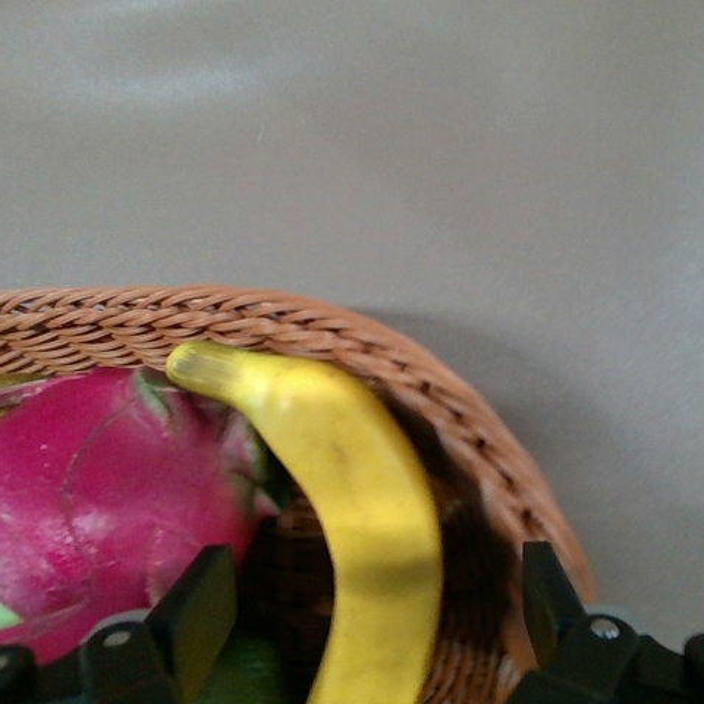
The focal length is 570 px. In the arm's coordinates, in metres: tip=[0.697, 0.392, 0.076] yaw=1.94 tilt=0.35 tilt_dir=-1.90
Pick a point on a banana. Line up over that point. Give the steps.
Banana: at (361, 512)
Where the gripper would land: (392, 550)
Error right in the picture ≈ -0.008 m
Error up in the picture ≈ 0.012 m
Picture right, in the arm's axes = (cos(yaw), sin(yaw)) = (cos(1.94), sin(1.94)) = (-0.361, 0.933)
Picture up, in the arm's axes = (-sin(yaw), cos(yaw)) = (-0.933, -0.361)
Move = error right × picture right + error up × picture up = -0.008 × (-0.361, 0.933) + 0.012 × (-0.933, -0.361) = (-0.008, -0.012) m
Target = tip + move = (0.697, 0.392) + (-0.008, -0.012) = (0.689, 0.380) m
Distance to move = √((-0.008)² + (-0.012)²) = 0.014 m
Lined up already (within 0.02 m)? 0.014 < 0.02, so yes
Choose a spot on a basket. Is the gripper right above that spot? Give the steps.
Basket: at (427, 404)
Where the gripper would land: (392, 550)
Error right in the picture ≈ 0.013 m
Error up in the picture ≈ 0.044 m
Picture right, in the arm's axes = (cos(yaw), sin(yaw)) = (cos(1.94), sin(1.94)) = (-0.361, 0.933)
Picture up, in the arm's axes = (-sin(yaw), cos(yaw)) = (-0.933, -0.361)
Move = error right × picture right + error up × picture up = 0.013 × (-0.361, 0.933) + 0.044 × (-0.933, -0.361) = (-0.046, -0.004) m
Target = tip + move = (0.697, 0.392) + (-0.046, -0.004) = (0.651, 0.388) m
Distance to move = √((-0.046)² + (-0.004)²) = 0.046 m
Lined up (within 0.02 m)? 0.046 ≥ 0.02, so no
